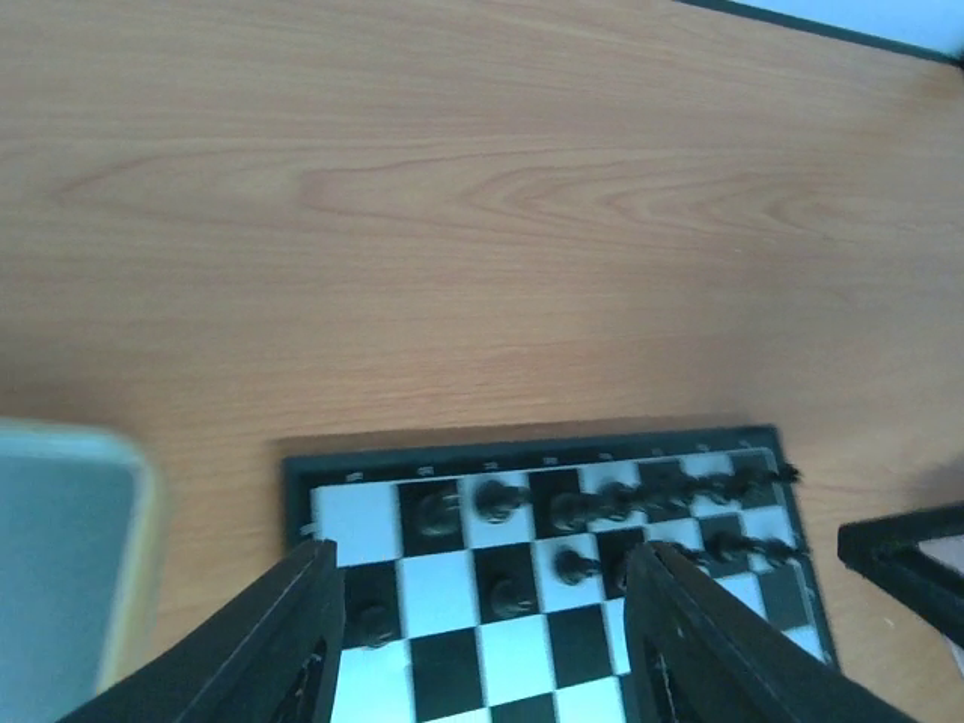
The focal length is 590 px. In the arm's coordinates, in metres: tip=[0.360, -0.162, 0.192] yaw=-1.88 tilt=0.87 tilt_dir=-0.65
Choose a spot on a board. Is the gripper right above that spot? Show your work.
Board: at (449, 661)
Where the gripper would land: (331, 584)
Gap right in the image ≈ 0.048 m
Gap up in the image ≈ -0.030 m
Image right, in the arm's axes = (cos(yaw), sin(yaw)) = (cos(-1.88), sin(-1.88)) = (-0.304, -0.953)
Image up, in the arm's axes = (-sin(yaw), cos(yaw)) = (0.953, -0.304)
Move = gap right × image right + gap up × image up = 0.048 × (-0.304, -0.953) + (-0.030) × (0.953, -0.304) = (-0.043, -0.037) m
New position = tip + move = (0.360, -0.162) + (-0.043, -0.037) = (0.317, -0.199) m
Distance to move = √((-0.043)² + (-0.037)²) = 0.057 m
Lined up (within 0.02 m)? 0.057 ≥ 0.02, so no
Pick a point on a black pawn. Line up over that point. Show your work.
Black pawn: at (574, 568)
Where the gripper would land: (331, 584)
Gap right in the image ≈ 0.106 m
Gap up in the image ≈ 0.008 m
Image right, in the arm's axes = (cos(yaw), sin(yaw)) = (cos(-1.88), sin(-1.88)) = (-0.304, -0.953)
Image up, in the arm's axes = (-sin(yaw), cos(yaw)) = (0.953, -0.304)
Move = gap right × image right + gap up × image up = 0.106 × (-0.304, -0.953) + 0.008 × (0.953, -0.304) = (-0.025, -0.103) m
New position = tip + move = (0.360, -0.162) + (-0.025, -0.103) = (0.335, -0.265) m
Distance to move = √((-0.025)² + (-0.103)²) = 0.106 m
Already lined up (within 0.02 m)? 0.106 ≥ 0.02, so no
